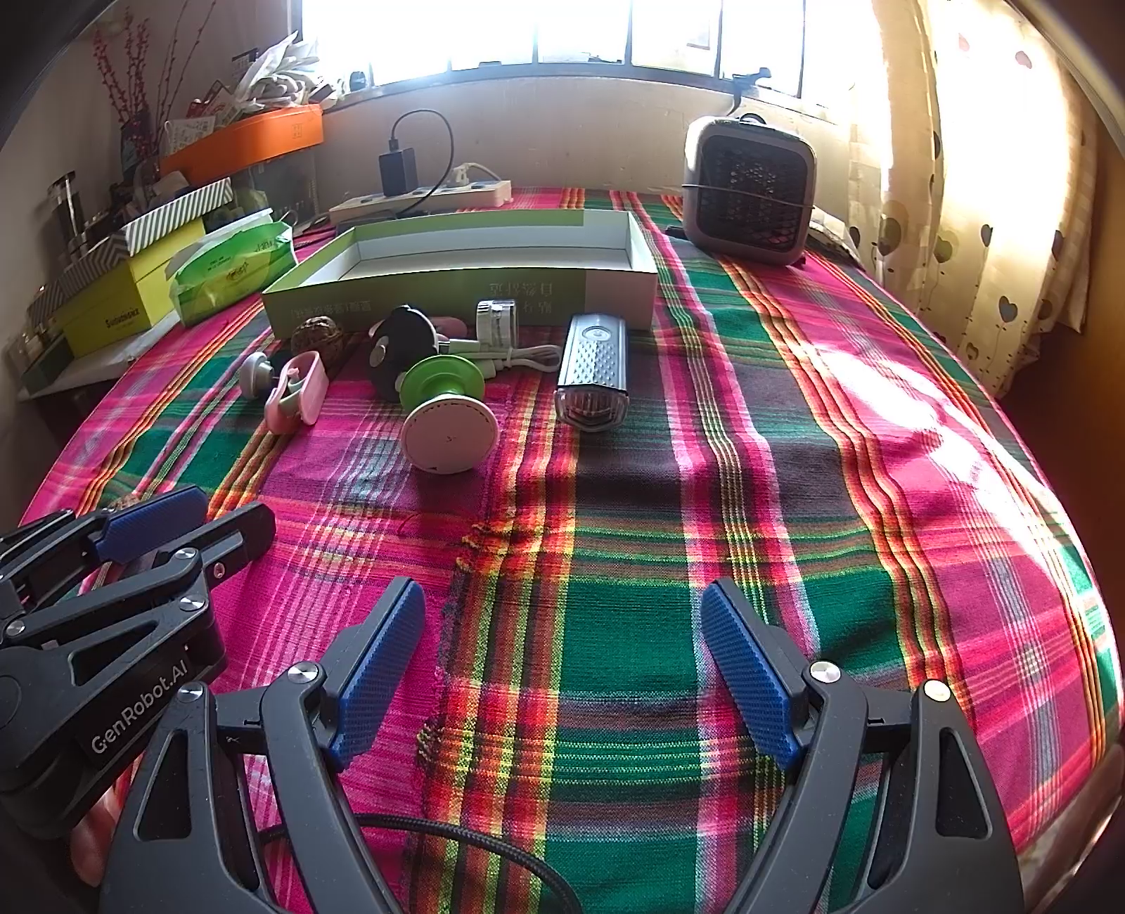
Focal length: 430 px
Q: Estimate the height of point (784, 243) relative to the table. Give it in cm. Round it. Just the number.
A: 3
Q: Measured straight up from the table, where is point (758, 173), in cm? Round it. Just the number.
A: 9
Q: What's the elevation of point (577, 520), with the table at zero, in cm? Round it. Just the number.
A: 0
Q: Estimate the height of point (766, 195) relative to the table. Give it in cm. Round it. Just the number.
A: 7
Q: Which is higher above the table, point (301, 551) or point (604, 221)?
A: point (604, 221)
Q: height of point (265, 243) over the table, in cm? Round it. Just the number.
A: 4
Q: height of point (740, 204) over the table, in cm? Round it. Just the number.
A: 5
